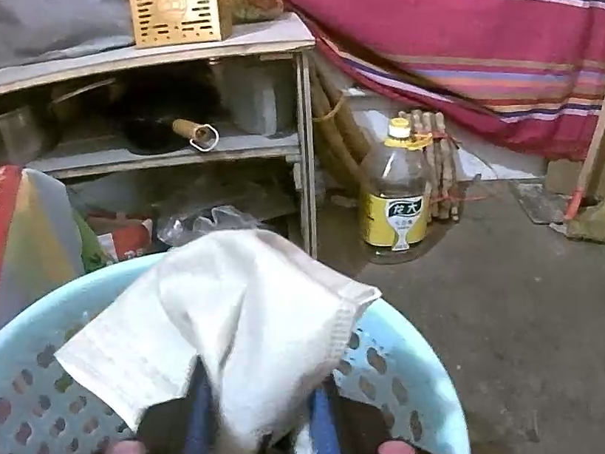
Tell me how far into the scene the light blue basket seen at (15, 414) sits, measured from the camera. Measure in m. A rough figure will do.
It's roughly 0.23 m from the lens.
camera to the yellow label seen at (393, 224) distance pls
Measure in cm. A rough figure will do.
It's about 99 cm away.
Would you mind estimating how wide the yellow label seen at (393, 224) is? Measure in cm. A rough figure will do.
It's about 16 cm across.
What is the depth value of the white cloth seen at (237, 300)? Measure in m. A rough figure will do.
About 0.11 m.
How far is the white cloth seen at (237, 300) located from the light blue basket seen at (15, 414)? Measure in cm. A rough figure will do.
Roughly 20 cm in a straight line.
